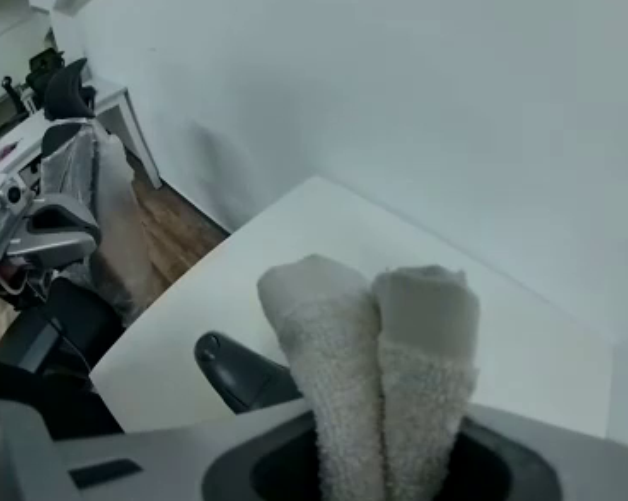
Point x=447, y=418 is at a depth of 0.06 m.
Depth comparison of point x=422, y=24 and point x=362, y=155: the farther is point x=362, y=155.
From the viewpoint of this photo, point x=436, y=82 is 0.30 m away.
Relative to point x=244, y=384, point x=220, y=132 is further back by 0.71 m.
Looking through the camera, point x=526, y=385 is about 0.28 m away.
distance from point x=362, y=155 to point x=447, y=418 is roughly 0.50 m
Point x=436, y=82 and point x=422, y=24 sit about 0.08 m from each other.
